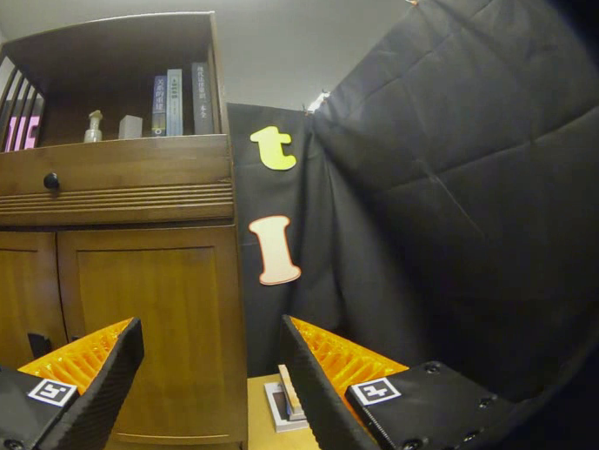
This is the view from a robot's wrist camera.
How far back from the lens is point (20, 311)?
A: 25.3 cm
B: 14.1 cm
C: 45.5 cm
A: 25.3 cm

Where along the depth axis is the dark handle at (38, 345), counting from the camera?
A: 12.8 cm
B: 24.8 cm
B: 24.8 cm

I need the depth offset of point (362, 208) relative to point (401, 285), please.
A: 9.4 cm
B: 17.9 cm
B: 17.9 cm

The dark handle at (38, 345) is how far from point (173, 154)?
A: 8.3 cm
B: 24.4 cm
C: 14.3 cm
D: 41.8 cm
D: 41.8 cm

Can you tell how far point (343, 114) is from the camera?
A: 114.2 cm
B: 430.4 cm
C: 221.7 cm
A: 114.2 cm

How much distance lies between point (362, 208) and point (298, 114), point to point?
A: 141.1 cm
B: 76.6 cm
C: 259.9 cm
B: 76.6 cm

checking depth order, point (72, 359) or point (173, 154) nearer the camera?
A: point (173, 154)
B: point (72, 359)
B: point (72, 359)

Give the depth of point (298, 114) relative to the camera.
A: 99.5 cm
B: 215.7 cm
C: 317.7 cm
D: 146.5 cm
D: 146.5 cm

